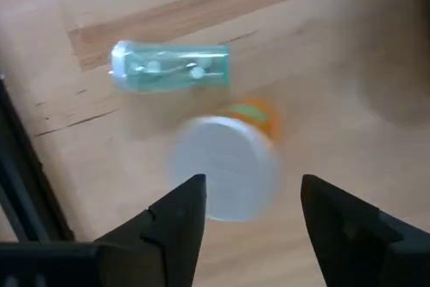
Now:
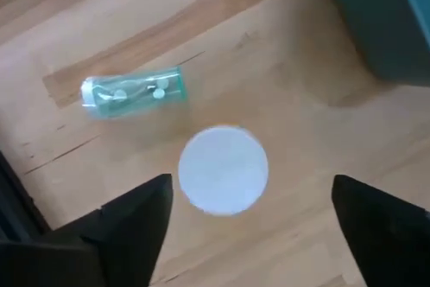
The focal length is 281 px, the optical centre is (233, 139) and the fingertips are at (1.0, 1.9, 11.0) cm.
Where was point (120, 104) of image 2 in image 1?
[153, 78]
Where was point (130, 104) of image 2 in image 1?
[164, 79]
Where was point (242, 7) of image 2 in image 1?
out of view
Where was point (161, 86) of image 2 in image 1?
[202, 64]
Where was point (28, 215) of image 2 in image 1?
[35, 182]
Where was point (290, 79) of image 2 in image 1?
[348, 81]
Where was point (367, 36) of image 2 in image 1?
out of view
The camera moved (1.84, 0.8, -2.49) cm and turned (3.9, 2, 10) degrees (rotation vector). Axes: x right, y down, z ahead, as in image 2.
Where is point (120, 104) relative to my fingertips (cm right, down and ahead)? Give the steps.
Match in image 1: (153, 78)
Lens distortion: small
Corrected for the turn = (153, 78) rotated by (-3.9, -2, -10) degrees = (135, 113)
Parallax in x = 135 − 120 = 15 px
Pixels from centre = 135 − 233 = -98 px
Depth = (focal length × move right − pixels from centre × move ahead) ÷ parallax = (281 × 1.84 − (-98) × (-2.49)) ÷ 15 = (517.04 − 244.02) ÷ 15 = 273.02 ÷ 15 = 18.2 cm
Right of the camera = (x − centre x) × depth ÷ focal length = (120 − 233) × 18.2 ÷ 281 = -7.3 cm
Down from the camera = (y − centre y) × depth ÷ focal length = (104 − 139) × 18.2 ÷ 281 = -2.3 cm
From the fingertips = (right, down, depth) − fingertips = (-7.3, -2.3, 18.2) − (1.0, 1.9, 11.0) = (-8.3, -4.2, 7.2) cm
If I closed now, would that point be between the fingertips? no
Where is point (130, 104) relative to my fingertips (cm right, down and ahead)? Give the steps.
Match in image 1: (164, 79)
Lens distortion: small
Corrected for the turn = (164, 79) rotated by (-3.9, -2, -10) degrees = (147, 112)
Parallax in x = 147 − 130 = 17 px
Pixels from centre = 147 − 233 = -86 px
Depth = (focal length × move right − pixels from centre × move ahead) ÷ parallax = (281 × 1.84 − (-86) × (-2.49)) ÷ 17 = (517.04 − 214.14) ÷ 17 = 302.9 ÷ 17 = 17.8 cm
Right of the camera = (x − centre x) × depth ÷ focal length = (130 − 233) × 17.8 ÷ 281 = -6.5 cm
Down from the camera = (y − centre y) × depth ÷ focal length = (104 − 139) × 17.8 ÷ 281 = -2.2 cm
From the fingertips = (right, down, depth) − fingertips = (-6.5, -2.2, 17.8) − (1.0, 1.9, 11.0) = (-7.5, -4.1, 6.8) cm
If I closed now, would that point be between the fingertips? no
